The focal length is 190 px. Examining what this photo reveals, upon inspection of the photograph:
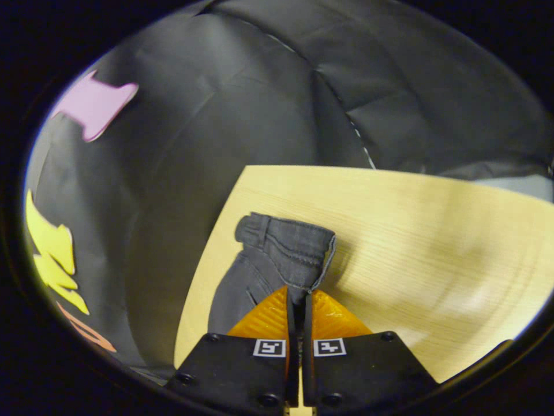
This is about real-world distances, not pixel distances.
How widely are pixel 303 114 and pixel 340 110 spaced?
19.7cm

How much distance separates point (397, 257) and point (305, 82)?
1.762 feet

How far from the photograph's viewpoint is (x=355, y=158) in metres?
0.66

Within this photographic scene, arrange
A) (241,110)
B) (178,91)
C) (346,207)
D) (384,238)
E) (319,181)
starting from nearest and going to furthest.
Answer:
(384,238), (346,207), (319,181), (178,91), (241,110)

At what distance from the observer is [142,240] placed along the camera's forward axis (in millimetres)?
339

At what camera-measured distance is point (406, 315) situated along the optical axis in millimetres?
90

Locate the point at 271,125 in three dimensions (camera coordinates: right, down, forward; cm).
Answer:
(-1.9, -24.7, 44.4)

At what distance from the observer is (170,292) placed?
1.331 ft

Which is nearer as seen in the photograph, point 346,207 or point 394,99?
point 346,207

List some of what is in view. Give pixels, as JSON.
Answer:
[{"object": "light wooden table", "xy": [446, 242]}, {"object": "dark grey jeans", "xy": [279, 248]}]

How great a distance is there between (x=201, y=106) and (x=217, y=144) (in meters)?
0.12

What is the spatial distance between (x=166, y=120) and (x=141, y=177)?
0.15 metres

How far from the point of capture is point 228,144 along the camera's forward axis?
431mm

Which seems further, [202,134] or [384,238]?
[202,134]

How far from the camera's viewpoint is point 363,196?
165 millimetres

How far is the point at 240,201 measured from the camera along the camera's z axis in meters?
0.39

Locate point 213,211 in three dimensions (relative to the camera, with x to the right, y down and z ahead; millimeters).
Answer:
(-166, 9, 460)

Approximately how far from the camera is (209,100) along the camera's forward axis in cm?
35.4
